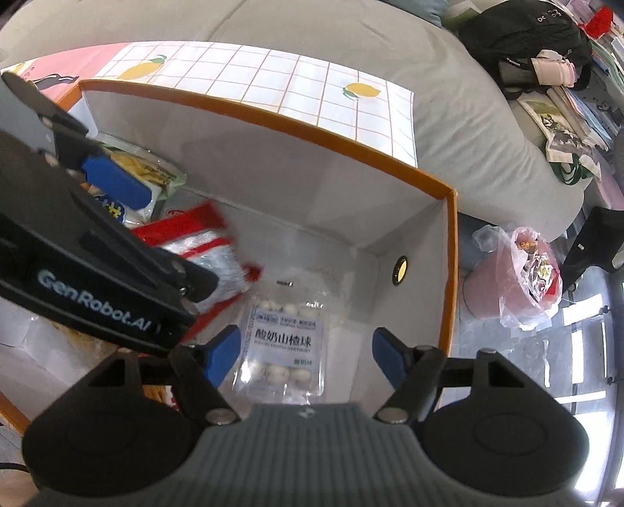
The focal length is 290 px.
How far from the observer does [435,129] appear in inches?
19.44

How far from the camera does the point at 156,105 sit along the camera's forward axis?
0.160m

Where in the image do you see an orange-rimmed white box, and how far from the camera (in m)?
[452,242], 0.152 m

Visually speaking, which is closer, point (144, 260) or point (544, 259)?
point (144, 260)

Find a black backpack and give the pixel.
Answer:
(530, 43)

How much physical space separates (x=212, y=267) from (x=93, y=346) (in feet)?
0.360

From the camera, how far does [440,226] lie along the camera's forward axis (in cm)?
17.0

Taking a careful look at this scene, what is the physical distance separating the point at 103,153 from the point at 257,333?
151 millimetres

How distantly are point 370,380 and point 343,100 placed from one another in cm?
34.5

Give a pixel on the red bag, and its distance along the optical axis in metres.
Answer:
(203,234), 0.191 metres

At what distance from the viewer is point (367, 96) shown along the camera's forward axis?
0.371 m

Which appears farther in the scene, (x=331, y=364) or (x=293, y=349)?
(x=331, y=364)

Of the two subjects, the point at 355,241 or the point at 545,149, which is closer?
the point at 355,241

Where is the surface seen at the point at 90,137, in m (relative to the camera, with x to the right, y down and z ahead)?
(-0.192, -0.112, 0.188)

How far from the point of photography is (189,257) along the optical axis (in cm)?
17.7

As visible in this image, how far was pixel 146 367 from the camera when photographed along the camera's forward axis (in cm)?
7.7

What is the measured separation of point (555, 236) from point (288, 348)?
2.949ft

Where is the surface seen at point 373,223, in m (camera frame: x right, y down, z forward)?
(0.051, -0.031, 0.220)

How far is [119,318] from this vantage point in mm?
71

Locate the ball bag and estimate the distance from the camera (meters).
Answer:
[285,343], 0.198 meters

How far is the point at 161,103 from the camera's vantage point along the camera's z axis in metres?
0.158
